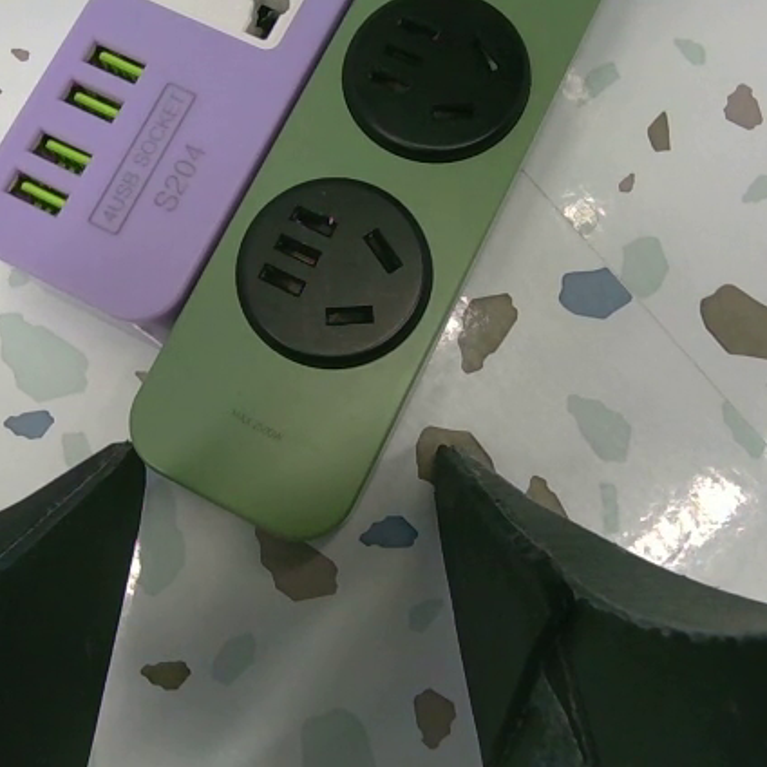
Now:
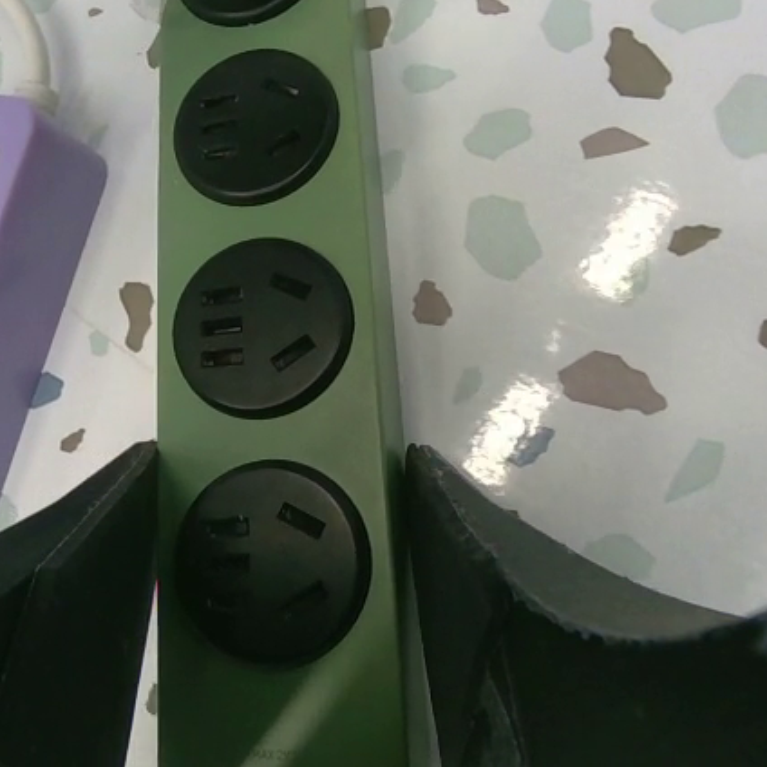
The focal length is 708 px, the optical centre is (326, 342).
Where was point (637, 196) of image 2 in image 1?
out of view
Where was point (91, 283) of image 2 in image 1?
out of view
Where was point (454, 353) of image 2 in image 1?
[755, 158]
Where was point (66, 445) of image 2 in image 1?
hidden
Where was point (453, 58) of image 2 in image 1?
out of view
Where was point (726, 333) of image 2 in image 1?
out of view
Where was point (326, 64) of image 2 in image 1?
out of view
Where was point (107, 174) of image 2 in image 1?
out of view
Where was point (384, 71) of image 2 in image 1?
out of view
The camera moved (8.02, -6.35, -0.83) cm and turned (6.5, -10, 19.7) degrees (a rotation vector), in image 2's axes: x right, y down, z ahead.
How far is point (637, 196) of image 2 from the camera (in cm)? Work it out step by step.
Same point in image 1: out of view, so can't triangulate
Estimated depth ≈ 15.3 cm
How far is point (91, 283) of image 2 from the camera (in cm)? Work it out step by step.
Same point in image 1: out of view, so can't triangulate
Estimated depth ≈ 19.2 cm
